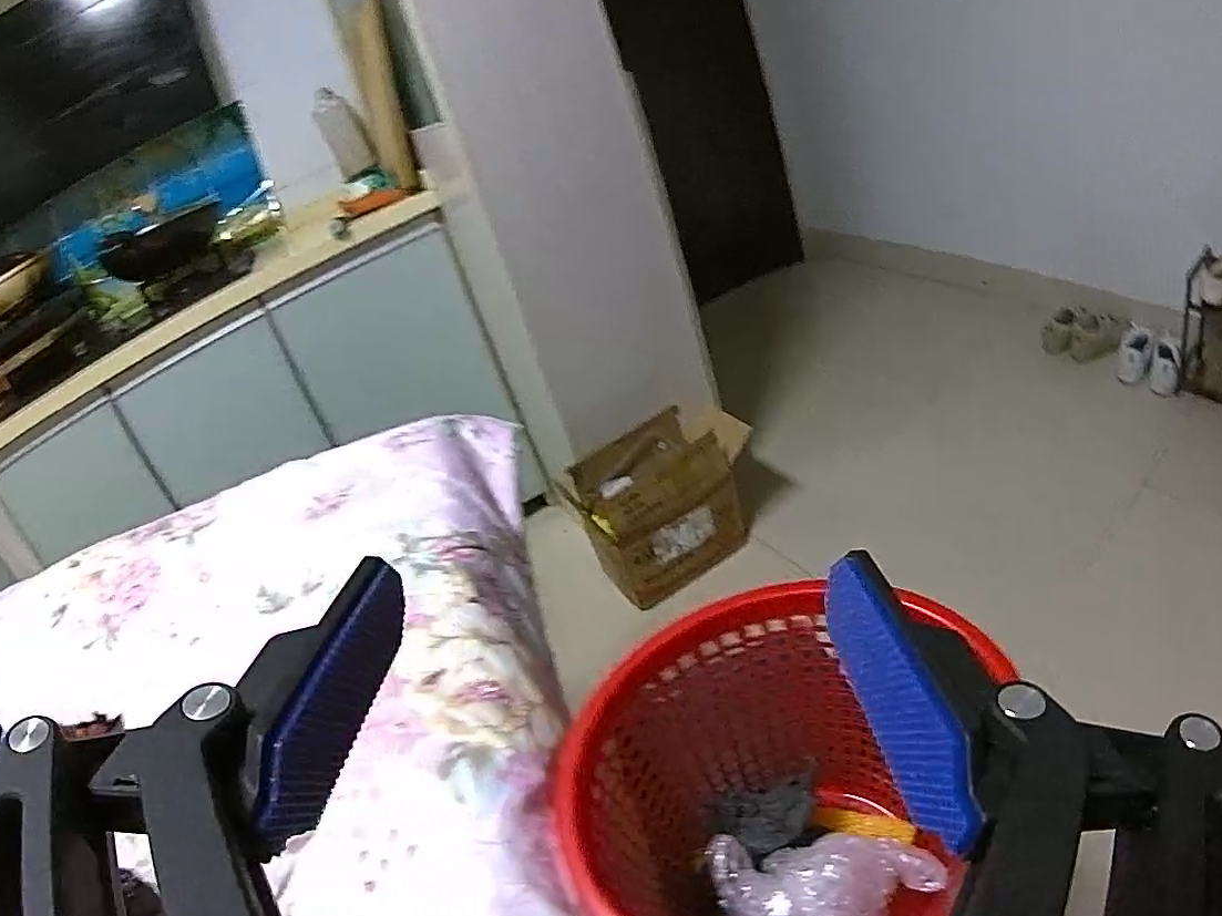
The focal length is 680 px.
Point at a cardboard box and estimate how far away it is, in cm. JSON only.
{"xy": [655, 503], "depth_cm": 116.5}
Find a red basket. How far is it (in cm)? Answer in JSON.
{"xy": [735, 698], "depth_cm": 34.0}
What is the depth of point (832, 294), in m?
2.158
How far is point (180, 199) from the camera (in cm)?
144.1
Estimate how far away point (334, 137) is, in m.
1.542
